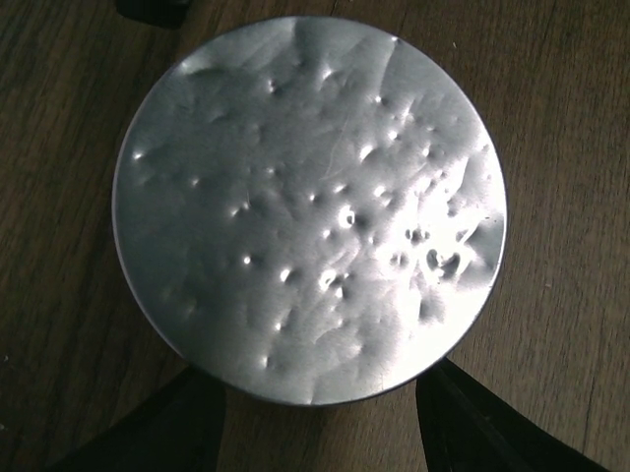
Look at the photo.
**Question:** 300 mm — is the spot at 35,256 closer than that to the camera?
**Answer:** Yes

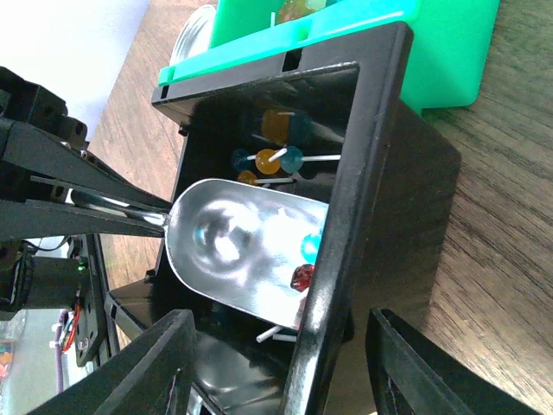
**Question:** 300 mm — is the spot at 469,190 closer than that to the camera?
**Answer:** Yes

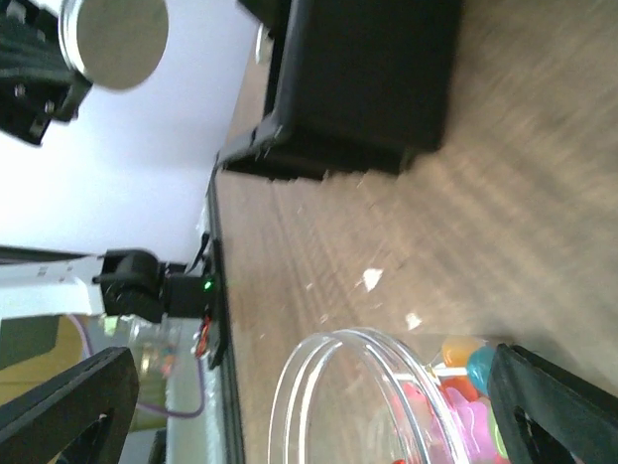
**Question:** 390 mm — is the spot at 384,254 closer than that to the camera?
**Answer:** Yes

